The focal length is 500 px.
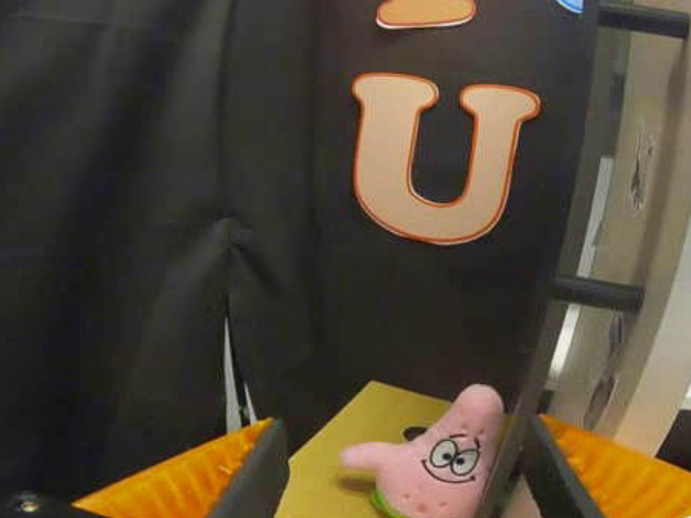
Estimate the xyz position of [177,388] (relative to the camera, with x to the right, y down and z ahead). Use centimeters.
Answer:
(-30.1, 26.7, 81.9)

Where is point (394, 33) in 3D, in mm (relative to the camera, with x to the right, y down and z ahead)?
(75, -426, 736)

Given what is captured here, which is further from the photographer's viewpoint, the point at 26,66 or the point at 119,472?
the point at 119,472

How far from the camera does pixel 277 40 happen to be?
2.587 feet

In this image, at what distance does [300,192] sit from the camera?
0.851m

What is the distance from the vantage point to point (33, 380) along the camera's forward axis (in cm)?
60.3

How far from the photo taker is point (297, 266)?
0.880m

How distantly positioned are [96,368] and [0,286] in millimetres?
214

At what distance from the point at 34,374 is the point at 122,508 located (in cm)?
66.6

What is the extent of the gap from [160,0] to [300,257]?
1.836 ft

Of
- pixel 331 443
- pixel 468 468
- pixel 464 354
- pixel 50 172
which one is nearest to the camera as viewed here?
pixel 468 468

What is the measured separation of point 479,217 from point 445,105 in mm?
209

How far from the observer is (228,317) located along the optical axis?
0.885 m

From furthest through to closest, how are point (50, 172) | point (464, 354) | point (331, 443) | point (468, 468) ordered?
point (464, 354) > point (331, 443) > point (50, 172) > point (468, 468)

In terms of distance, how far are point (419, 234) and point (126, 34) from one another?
23.24 inches

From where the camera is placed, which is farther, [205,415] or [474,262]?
[205,415]

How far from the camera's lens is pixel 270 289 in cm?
88.2

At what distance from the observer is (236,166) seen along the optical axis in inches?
32.45

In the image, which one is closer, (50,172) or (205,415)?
(50,172)

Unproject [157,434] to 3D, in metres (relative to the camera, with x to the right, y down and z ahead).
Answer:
(-0.342, 0.365, 0.795)

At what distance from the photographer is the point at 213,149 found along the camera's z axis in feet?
2.610

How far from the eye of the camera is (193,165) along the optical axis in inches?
30.41

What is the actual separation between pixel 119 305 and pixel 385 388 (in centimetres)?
47.9
